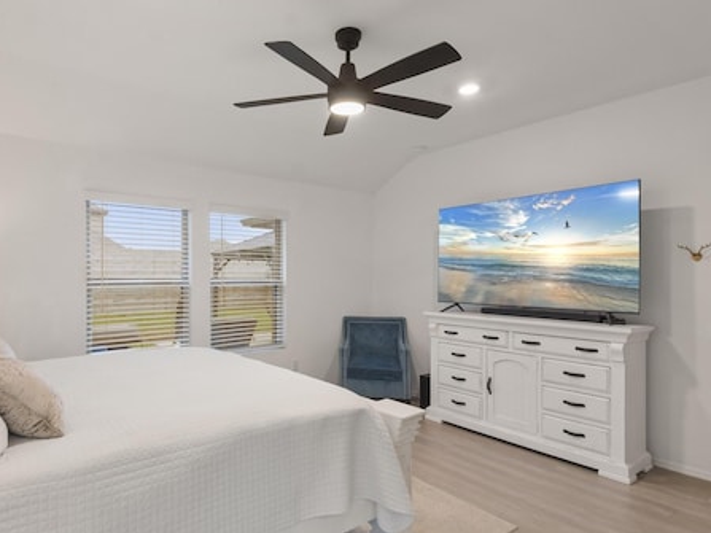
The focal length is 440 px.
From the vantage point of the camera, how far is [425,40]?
8.82 ft

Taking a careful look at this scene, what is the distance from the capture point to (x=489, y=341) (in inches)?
152

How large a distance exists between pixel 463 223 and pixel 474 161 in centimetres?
70

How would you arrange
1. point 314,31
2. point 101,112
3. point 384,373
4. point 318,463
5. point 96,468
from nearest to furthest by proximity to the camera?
point 96,468 < point 318,463 < point 314,31 < point 101,112 < point 384,373

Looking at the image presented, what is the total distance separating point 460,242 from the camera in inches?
170

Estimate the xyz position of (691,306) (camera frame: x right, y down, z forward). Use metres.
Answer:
(2.31, 0.28, 3.36)

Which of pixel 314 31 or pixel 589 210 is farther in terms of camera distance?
pixel 589 210

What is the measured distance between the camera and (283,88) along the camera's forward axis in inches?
125

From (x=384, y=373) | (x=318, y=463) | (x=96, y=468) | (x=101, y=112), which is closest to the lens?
(x=96, y=468)

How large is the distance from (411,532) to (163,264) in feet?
9.89

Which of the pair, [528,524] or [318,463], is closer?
[318,463]

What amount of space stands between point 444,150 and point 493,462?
304 centimetres

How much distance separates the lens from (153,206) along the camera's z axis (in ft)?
12.5

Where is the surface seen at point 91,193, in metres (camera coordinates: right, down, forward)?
(-2.21, -0.61, 3.42)

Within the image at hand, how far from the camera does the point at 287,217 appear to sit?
4.77 m

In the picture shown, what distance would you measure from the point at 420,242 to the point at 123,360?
332cm

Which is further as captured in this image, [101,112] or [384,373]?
[384,373]

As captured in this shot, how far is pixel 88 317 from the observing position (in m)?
3.44

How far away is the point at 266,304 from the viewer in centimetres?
468

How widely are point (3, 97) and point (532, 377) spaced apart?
4376mm

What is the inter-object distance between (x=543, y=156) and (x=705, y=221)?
1.25 metres

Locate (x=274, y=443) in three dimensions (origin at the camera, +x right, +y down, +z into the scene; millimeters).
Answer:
(-334, 711, 1720)

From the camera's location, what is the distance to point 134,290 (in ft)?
12.3
